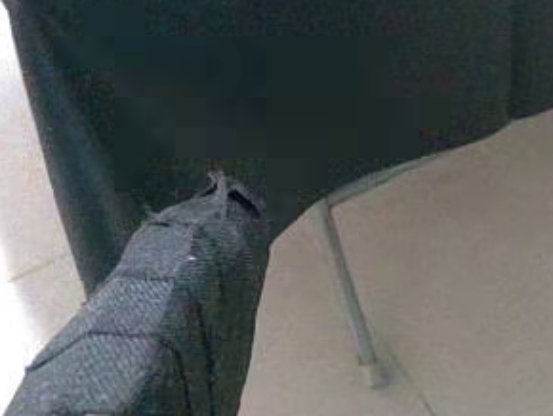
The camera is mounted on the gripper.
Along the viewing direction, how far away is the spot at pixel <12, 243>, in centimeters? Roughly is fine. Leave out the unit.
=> 112
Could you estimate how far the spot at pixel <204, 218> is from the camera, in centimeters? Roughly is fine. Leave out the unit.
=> 9
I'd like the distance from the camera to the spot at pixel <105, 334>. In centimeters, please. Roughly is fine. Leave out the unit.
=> 7
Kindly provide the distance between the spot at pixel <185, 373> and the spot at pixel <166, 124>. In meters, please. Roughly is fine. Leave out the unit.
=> 0.20
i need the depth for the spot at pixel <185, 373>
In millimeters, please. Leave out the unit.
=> 76
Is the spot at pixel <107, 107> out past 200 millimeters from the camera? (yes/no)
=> yes
